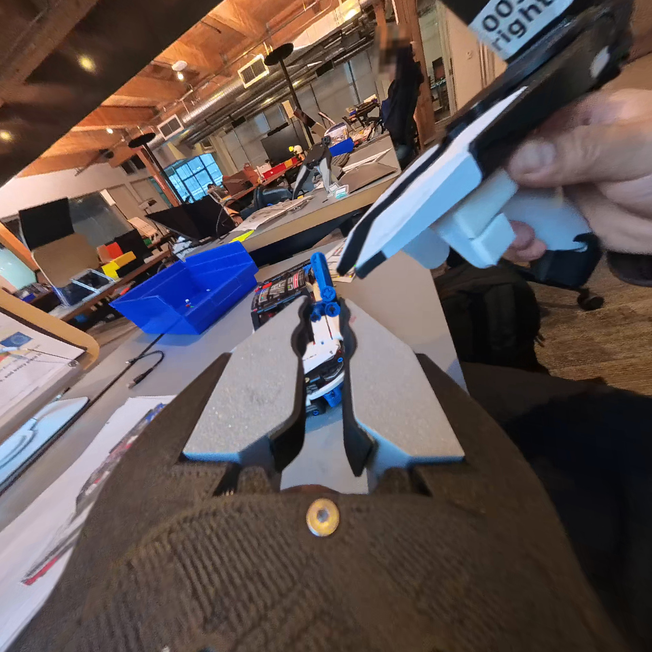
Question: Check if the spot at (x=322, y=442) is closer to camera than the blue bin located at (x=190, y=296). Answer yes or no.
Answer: Yes

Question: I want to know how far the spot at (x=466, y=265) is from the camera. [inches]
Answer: Its depth is about 31.0 in.

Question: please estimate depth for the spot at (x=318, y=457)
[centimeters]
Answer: Depth: 21.4 cm.

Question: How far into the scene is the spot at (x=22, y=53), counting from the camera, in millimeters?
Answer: 3297 mm, roughly.

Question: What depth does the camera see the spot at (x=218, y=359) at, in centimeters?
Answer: The depth is 9.2 cm.

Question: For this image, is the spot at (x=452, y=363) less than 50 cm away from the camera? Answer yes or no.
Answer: Yes

